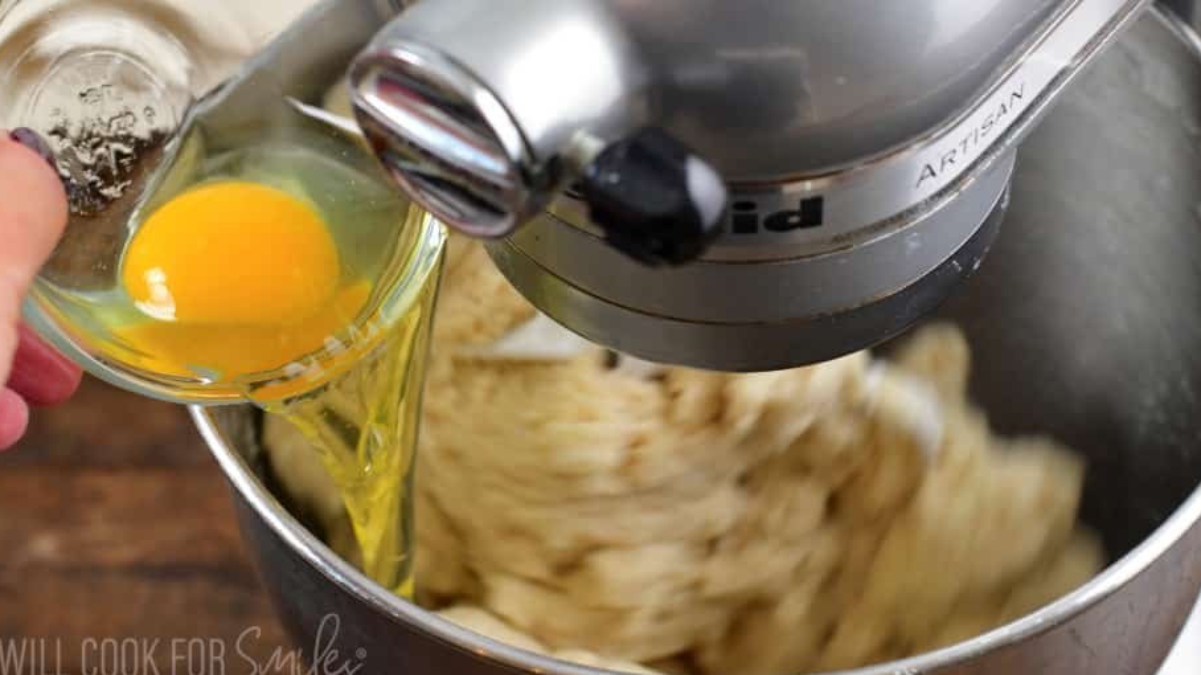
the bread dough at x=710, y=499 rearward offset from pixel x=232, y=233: 4.7 inches.
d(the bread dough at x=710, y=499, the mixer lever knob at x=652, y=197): 9.2 inches.
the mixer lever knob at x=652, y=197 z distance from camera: 17.0 inches.
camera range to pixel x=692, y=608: 25.5 inches.
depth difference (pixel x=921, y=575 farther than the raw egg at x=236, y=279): 5.3 inches.
